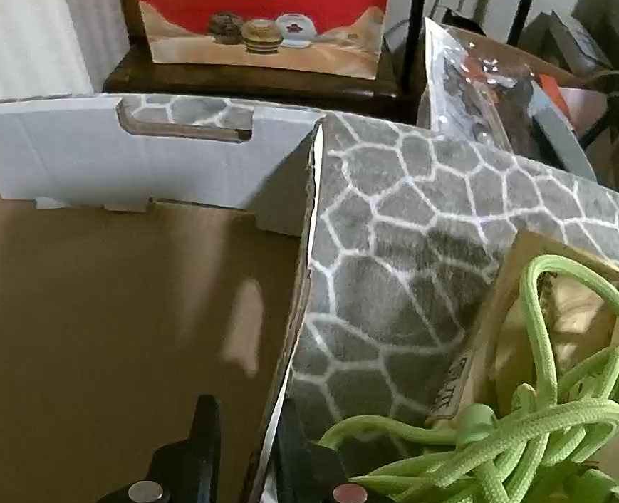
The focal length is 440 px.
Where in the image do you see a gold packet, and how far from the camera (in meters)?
(582, 325), 0.128 meters

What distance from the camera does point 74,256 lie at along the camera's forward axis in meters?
0.182

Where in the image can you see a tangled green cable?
(541, 428)

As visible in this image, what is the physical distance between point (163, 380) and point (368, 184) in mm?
134

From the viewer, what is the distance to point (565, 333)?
0.129 m

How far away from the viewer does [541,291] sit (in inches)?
5.42

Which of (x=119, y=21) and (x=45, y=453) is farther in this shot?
(x=119, y=21)

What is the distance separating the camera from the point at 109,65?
0.570 m

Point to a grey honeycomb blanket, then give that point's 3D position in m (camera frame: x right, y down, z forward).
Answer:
[398, 264], at (0.040, 0.005, 0.195)

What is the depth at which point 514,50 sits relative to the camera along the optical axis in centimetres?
58.8

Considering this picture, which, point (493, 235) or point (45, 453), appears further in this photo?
point (493, 235)

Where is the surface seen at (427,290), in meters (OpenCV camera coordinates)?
(0.053, 0.016, 0.189)

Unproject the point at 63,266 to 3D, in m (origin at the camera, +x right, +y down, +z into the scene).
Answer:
(-0.112, 0.005, 0.179)

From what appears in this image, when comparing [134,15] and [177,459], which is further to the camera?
[134,15]

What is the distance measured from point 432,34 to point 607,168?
12.51 inches

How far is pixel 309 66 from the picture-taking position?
57.5cm

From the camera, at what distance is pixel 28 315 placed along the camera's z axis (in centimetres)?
16.4

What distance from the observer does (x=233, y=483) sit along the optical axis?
131 mm

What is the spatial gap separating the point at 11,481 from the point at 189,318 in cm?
10.1

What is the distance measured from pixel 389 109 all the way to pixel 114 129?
488mm

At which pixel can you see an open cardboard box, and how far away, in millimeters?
[77,322], 164 millimeters
